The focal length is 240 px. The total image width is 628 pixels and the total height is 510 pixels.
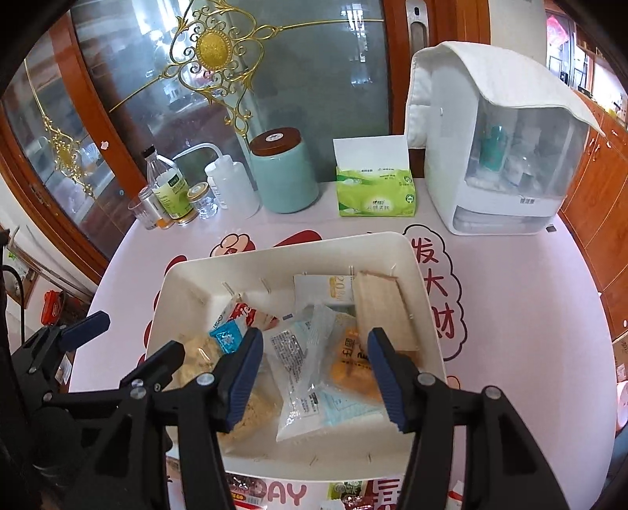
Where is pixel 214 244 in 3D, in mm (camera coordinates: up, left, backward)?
(48, 188, -421)

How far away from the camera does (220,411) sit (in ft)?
0.213

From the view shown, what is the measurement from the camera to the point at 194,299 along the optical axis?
0.326 m

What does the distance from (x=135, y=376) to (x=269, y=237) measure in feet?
1.094

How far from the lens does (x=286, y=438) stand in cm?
20.5

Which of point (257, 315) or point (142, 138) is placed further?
point (142, 138)

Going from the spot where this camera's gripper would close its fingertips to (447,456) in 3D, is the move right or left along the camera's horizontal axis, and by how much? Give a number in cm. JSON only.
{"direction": "right", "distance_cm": 3.2}

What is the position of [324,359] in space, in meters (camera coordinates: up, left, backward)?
(-0.083, -0.009, -0.213)

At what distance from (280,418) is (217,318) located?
0.583ft

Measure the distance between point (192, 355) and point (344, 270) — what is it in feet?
0.738

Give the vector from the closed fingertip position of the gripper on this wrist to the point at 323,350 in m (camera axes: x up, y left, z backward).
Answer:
(-0.040, -0.007, -0.090)

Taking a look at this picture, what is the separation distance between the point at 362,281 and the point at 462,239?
0.206 metres

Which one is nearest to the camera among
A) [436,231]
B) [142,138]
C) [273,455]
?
[273,455]

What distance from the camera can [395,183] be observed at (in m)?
0.342

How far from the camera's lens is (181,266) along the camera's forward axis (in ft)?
0.942

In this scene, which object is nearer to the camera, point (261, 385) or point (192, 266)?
point (261, 385)

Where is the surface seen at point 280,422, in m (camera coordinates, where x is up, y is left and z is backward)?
(-0.158, 0.036, -0.212)

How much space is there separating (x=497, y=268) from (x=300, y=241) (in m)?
0.324

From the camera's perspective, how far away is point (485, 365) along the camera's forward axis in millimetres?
226

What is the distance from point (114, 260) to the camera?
474 millimetres

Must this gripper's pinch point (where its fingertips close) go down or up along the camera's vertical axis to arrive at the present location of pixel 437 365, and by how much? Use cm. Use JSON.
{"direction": "down", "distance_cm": 4.6}

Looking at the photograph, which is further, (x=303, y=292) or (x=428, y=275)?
(x=428, y=275)

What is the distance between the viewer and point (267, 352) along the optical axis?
0.841 feet

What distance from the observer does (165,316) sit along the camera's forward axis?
26.1 cm

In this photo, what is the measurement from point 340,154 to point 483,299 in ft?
1.031

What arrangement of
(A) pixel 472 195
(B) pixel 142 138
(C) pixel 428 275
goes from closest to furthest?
(A) pixel 472 195 < (C) pixel 428 275 < (B) pixel 142 138

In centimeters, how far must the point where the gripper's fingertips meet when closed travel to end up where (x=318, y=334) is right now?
10.7
